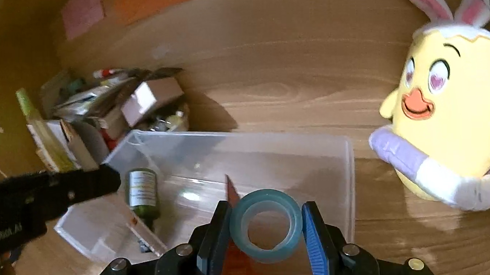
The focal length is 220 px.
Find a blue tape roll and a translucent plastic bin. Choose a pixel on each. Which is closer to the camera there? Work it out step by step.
Blue tape roll: pixel (255, 202), depth ≈ 11.8 cm
Translucent plastic bin: pixel (191, 163), depth ≈ 25.7 cm
Compare the depths: 11.8 < 25.7
Closer to the camera: blue tape roll
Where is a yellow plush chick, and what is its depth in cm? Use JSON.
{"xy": [452, 105], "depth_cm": 12.4}
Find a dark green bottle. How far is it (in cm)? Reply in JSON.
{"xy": [141, 180], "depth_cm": 21.7}
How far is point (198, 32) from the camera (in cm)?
26.7
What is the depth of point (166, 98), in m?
0.291
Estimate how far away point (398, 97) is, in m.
0.201
